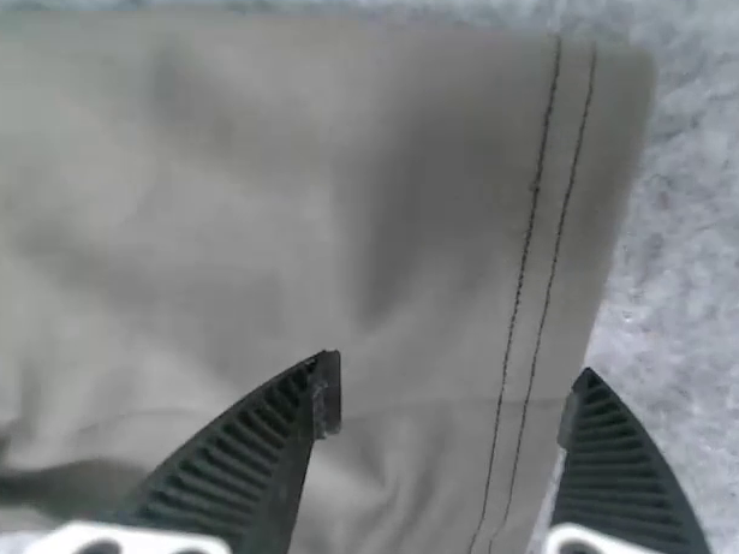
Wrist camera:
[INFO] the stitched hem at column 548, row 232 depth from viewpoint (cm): 13.1
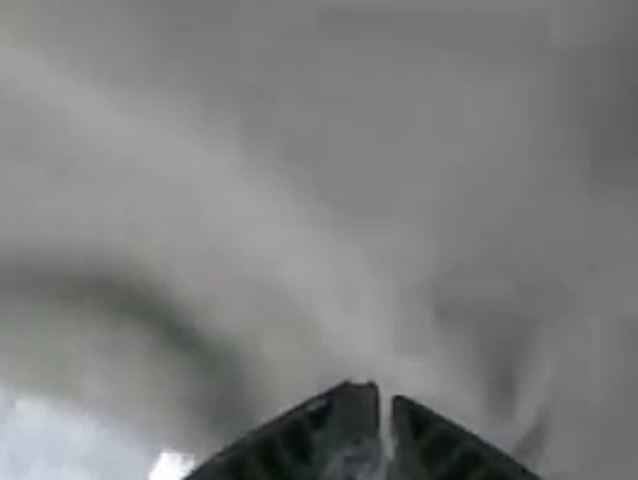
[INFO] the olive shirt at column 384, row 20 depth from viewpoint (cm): 15.8
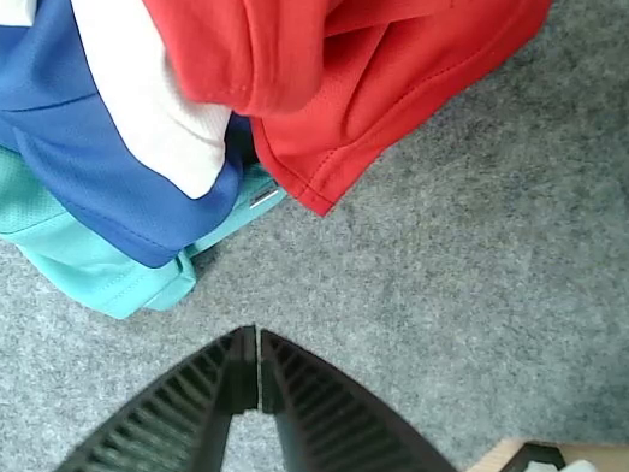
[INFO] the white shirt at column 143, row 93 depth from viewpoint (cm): 13.7
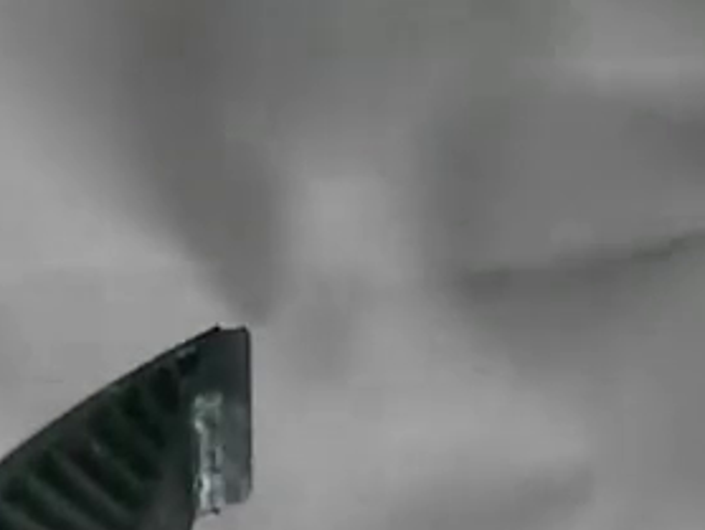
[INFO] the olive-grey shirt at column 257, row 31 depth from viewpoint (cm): 13.3
